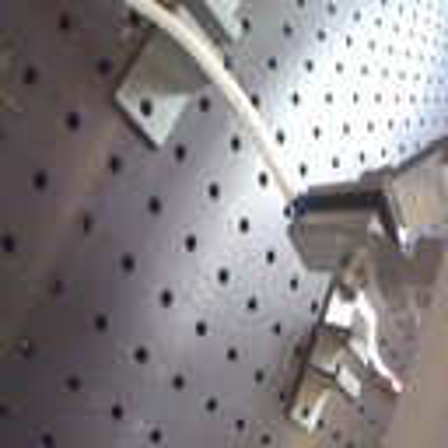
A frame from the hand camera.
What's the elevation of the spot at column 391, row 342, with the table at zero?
Its height is 0.0 cm.
